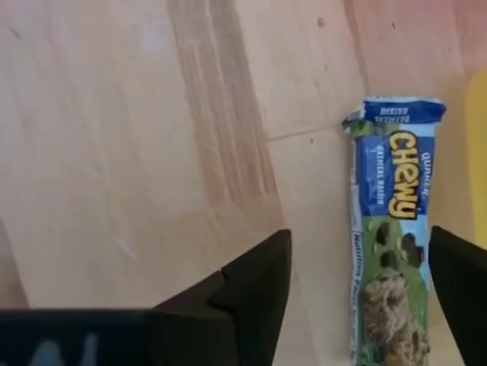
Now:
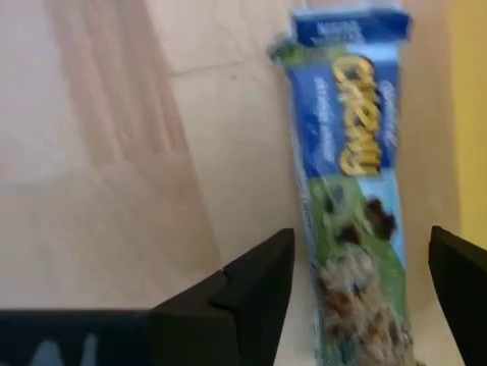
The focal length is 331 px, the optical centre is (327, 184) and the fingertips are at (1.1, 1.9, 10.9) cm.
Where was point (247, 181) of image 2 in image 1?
[316, 220]
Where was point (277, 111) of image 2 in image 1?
[343, 168]
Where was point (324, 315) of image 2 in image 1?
[365, 321]
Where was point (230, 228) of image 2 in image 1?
[305, 258]
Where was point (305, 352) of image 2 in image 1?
[340, 354]
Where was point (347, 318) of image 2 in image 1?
[383, 326]
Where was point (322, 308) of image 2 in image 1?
[362, 316]
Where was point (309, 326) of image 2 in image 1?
[346, 332]
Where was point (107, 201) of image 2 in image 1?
[218, 231]
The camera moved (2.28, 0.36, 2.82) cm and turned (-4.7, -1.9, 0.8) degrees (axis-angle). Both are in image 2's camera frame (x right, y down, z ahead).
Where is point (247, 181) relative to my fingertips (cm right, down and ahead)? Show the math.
Match in image 1: (316, 220)
Lens distortion: small
Corrected for the turn = (316, 220) rotated by (4.7, 1.9, -0.8) degrees = (327, 193)
Disparity in x = 327 - 247 = 80 px
Pixels from centre = 327 - 327 = 0 px
Depth = (focal length * move right - pixels from centre * move ahead) / disparity = (331 * 2.28 - 0 * 2.82) / 80 = (754.68 - 0) / 80 = 754.68 / 80 = 9.4 cm
Right of the camera = (x - centre x) * depth / focal length = (247 - 327) * 9.4 / 331 = -2.3 cm
Down from the camera = (y - centre y) * depth / focal length = (181 - 184) * 9.4 / 331 = -0.1 cm
Offset = (right, down, depth) - fingertips = (-2.3, -0.1, 9.4) - (1.1, 1.9, 10.9) = (-3.4, -2.0, -1.5) cm
Between the fingers? no
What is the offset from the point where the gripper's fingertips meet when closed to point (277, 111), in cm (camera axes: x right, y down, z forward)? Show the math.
Match in image 1: (343, 168)
Lens distortion: small
Corrected for the turn = (343, 168) rotated by (4.7, 1.9, -0.8) degrees = (354, 140)
Disparity in x = 354 - 277 = 77 px
Pixels from centre = 354 - 327 = 27 px
Depth = (focal length * move right - pixels from centre * move ahead) / disparity = (331 * 2.28 - 27 * 2.82) / 77 = (754.68 - 76.14) / 77 = 678.54 / 77 = 8.8 cm
Right of the camera = (x - centre x) * depth / focal length = (277 - 327) * 8.8 / 331 = -1.3 cm
Down from the camera = (y - centre y) * depth / focal length = (111 - 184) * 8.8 / 331 = -1.9 cm
Offset = (right, down, depth) - fingertips = (-1.3, -1.9, 8.8) - (1.1, 1.9, 10.9) = (-2.4, -3.8, -2.1) cm
Between the fingers? no
